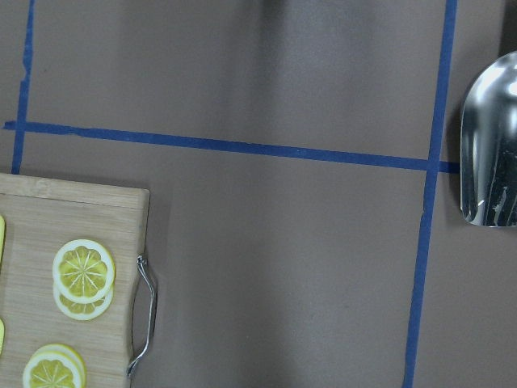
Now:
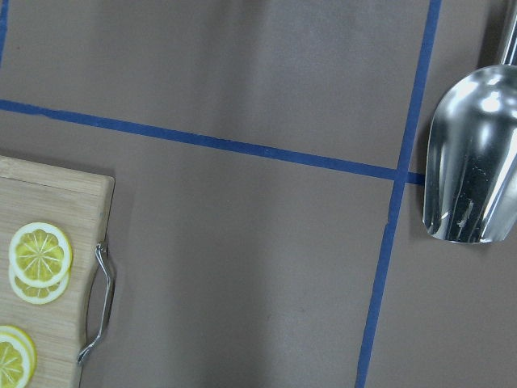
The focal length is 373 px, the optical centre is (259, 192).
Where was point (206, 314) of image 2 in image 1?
[250, 317]
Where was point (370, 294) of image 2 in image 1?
[412, 285]
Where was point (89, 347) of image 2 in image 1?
[137, 359]
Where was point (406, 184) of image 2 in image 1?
[439, 174]
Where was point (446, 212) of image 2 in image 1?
[482, 199]
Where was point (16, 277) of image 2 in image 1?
[61, 295]
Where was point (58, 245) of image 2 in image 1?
[101, 260]
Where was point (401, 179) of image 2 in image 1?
[434, 169]
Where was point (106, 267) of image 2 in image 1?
[148, 279]
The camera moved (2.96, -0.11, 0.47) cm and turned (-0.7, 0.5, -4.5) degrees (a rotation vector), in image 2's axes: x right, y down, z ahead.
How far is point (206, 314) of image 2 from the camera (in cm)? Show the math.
In image 1: (250, 317)
Lens distortion: small
Corrected for the turn = (250, 317) rotated by (0.7, -0.5, 4.5) degrees = (237, 311)
Disparity in x = 237 - 206 = 31 px
Pixels from centre = 237 - 259 = -22 px
Depth = (focal length · move right - pixels from centre · move ahead) / disparity = (373 · 2.96 - (-22) · 0.47) / 31 = (1104.08 - (-10.34)) / 31 = 1114.42 / 31 = 35.9 cm
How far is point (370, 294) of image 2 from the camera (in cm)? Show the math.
In image 1: (412, 285)
Lens distortion: small
Corrected for the turn = (412, 285) rotated by (0.7, -0.5, 4.5) degrees = (400, 291)
Disparity in x = 400 - 370 = 30 px
Pixels from centre = 400 - 259 = 141 px
Depth = (focal length · move right - pixels from centre · move ahead) / disparity = (373 · 2.96 - 141 · 0.47) / 30 = (1104.08 - 66.27) / 30 = 1037.81 / 30 = 34.6 cm
